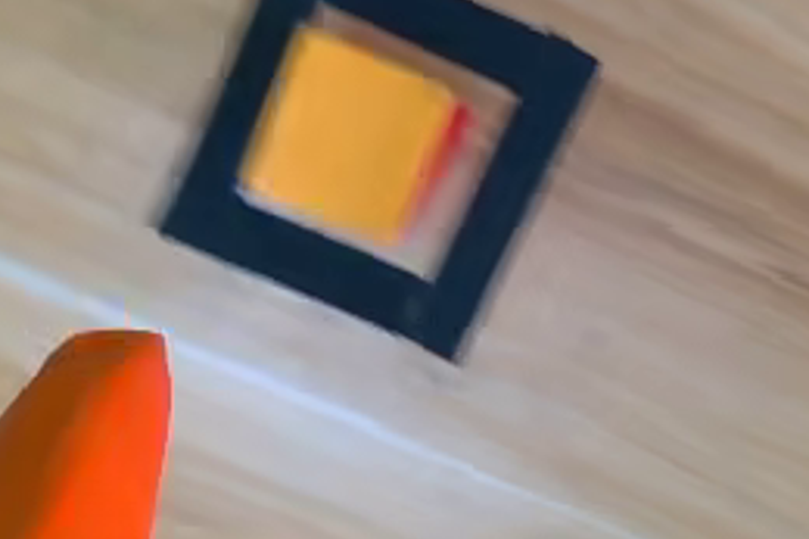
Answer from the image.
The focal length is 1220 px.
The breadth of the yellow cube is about five centimetres.
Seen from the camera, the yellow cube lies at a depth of thirty-five centimetres.
